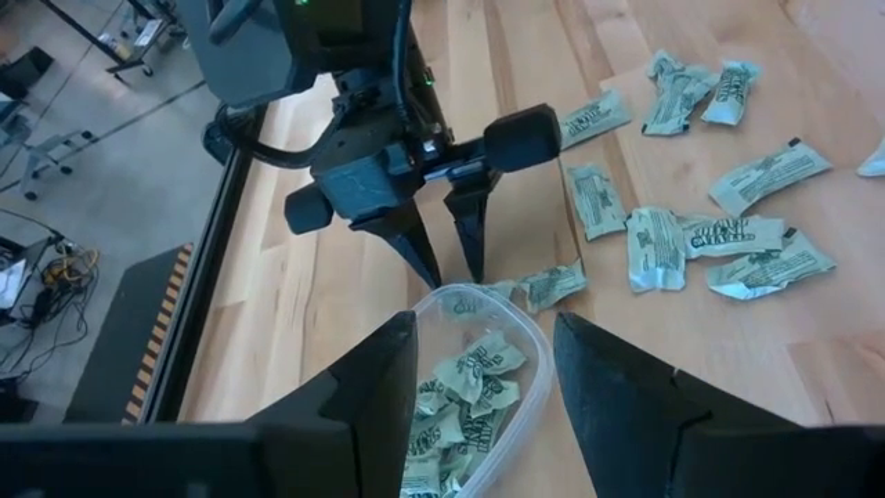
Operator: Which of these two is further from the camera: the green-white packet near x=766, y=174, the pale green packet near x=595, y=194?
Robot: The pale green packet
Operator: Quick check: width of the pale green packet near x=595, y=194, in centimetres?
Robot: 2.8 cm
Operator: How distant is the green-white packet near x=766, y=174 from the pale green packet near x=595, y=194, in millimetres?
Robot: 97 mm
